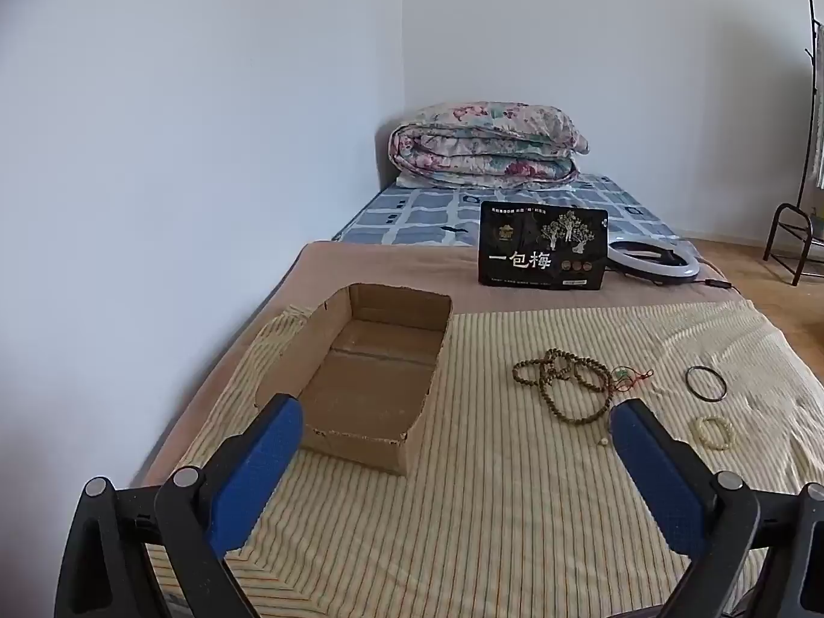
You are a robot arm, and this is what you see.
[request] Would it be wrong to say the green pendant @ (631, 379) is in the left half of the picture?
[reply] Yes
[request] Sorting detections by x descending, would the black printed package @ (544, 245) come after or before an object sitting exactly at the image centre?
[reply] Before
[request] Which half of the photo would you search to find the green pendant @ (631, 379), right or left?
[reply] Right
